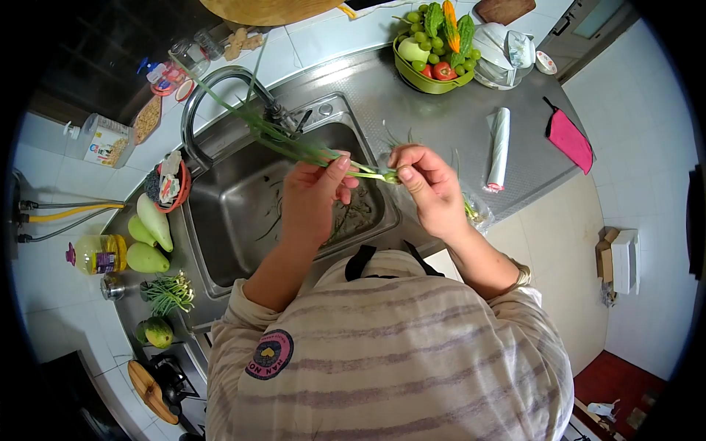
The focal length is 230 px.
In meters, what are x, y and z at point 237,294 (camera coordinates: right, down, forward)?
(-0.172, 0.103, 0.279)

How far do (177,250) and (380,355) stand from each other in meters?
0.764

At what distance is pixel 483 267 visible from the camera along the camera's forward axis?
0.885ft

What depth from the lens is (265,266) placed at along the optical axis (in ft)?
0.873

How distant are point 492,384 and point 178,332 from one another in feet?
3.146

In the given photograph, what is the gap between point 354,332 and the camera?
20.9 cm

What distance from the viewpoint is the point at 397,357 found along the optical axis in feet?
0.598

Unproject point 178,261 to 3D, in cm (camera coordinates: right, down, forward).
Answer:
(-61.7, 13.8, 59.0)

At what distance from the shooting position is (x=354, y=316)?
227 millimetres

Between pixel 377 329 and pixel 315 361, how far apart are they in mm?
71

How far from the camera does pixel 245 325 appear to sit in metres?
0.270

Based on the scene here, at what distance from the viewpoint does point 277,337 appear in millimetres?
214

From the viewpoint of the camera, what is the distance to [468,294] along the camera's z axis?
0.773ft

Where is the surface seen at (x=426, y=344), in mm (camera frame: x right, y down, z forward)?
(67, 119, 189)

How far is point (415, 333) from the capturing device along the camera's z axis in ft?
0.662

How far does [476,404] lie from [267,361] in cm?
20.2

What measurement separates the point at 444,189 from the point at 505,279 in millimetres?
182

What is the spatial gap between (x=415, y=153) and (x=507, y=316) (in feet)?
0.775
